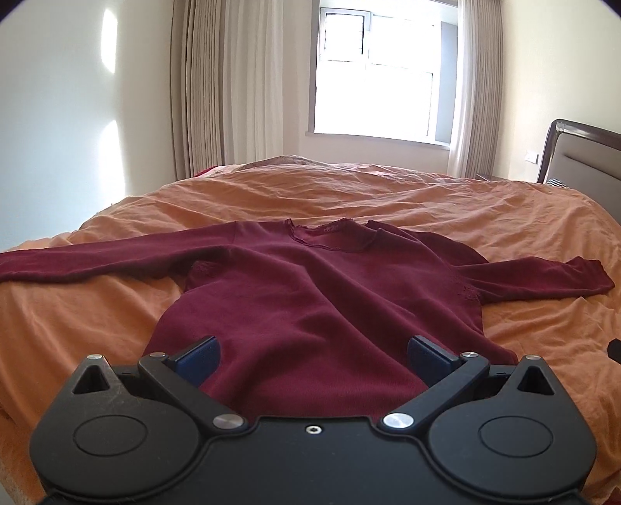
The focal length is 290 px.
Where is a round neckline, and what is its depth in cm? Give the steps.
Location: (341, 225)
Endpoints: (289, 235), (379, 235)
Span in pixels = 379 - 289 = 90 px
True span ≈ 15.9 cm
Depth = focal length × true span / span in pixels = 290 × 15.9 / 90 = 51.2 cm
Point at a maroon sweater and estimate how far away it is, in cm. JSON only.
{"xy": [313, 316], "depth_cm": 31.0}
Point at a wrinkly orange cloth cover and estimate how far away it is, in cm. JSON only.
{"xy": [557, 333], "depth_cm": 30.6}
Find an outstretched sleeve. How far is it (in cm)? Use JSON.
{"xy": [531, 277], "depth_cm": 40.9}
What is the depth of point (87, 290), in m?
0.281
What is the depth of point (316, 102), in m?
2.415
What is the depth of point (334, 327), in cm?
30.0
